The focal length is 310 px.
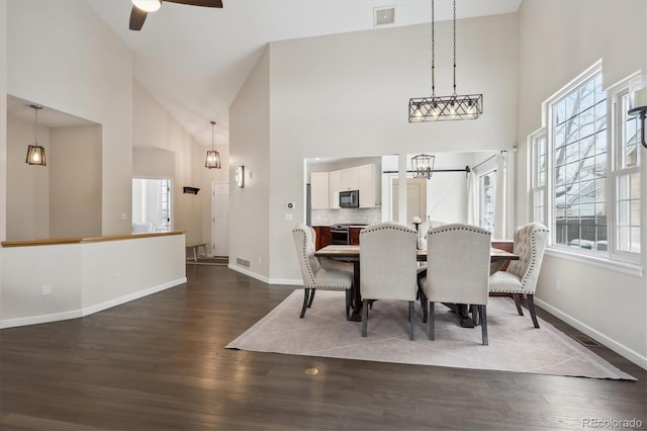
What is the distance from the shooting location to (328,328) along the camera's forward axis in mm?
3146

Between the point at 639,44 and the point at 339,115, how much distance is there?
3.47 metres

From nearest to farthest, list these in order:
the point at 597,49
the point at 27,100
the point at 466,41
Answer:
1. the point at 597,49
2. the point at 27,100
3. the point at 466,41

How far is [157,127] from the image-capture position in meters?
6.88

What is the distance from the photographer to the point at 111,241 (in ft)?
13.0

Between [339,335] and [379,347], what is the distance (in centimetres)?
44

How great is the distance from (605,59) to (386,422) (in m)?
3.44

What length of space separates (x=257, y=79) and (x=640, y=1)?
5009mm

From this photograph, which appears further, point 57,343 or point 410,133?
point 410,133

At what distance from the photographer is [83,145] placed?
508cm

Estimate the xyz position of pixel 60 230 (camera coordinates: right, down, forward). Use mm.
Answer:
(-4437, 247, 5238)

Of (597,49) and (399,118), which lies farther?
(399,118)

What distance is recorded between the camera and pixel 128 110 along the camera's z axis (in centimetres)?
550

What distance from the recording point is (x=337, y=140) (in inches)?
199

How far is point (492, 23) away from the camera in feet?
15.1

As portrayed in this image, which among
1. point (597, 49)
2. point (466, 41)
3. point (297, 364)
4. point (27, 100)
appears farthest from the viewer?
point (466, 41)

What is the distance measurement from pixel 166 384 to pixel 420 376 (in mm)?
1726

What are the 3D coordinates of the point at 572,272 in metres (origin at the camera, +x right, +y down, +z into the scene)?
(2.57, 0.59, 3.20)

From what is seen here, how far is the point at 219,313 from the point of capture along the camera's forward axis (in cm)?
364

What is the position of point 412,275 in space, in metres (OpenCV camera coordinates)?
(0.82, 0.55, 2.84)

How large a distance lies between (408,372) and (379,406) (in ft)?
1.60

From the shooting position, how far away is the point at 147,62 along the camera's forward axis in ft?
19.1

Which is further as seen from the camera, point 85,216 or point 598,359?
point 85,216
